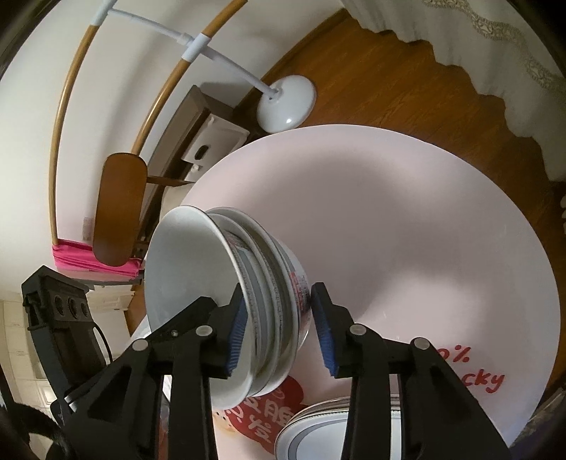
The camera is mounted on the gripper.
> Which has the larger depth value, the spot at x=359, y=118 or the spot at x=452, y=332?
spot at x=359, y=118
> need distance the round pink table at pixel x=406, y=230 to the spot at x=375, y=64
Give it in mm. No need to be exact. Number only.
1105
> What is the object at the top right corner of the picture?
It is a pale curtain or cloth with a patterned trim.
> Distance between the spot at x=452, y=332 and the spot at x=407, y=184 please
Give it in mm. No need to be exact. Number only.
107
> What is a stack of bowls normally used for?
Bowls are normally used for holding and serving food.
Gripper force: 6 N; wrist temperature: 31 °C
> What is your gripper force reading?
My gripper force reading is 6 N.
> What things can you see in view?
Stacked white dishes, round table, black gripper, curtain, wooden floor, white stand
